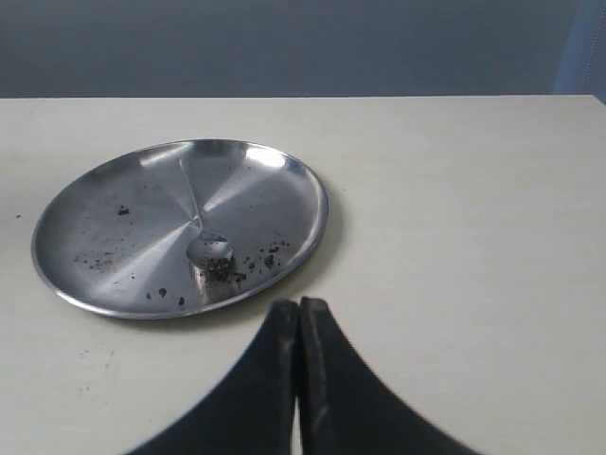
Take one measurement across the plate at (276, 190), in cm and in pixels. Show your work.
True span ≈ 24.6 cm
Opposite edges: (33, 262), (326, 195)
Span in pixels = √((326 - 33)² + (262 - 195)²) = 301 px
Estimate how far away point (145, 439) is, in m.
0.269
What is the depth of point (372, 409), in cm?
7.1
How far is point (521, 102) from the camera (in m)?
0.605
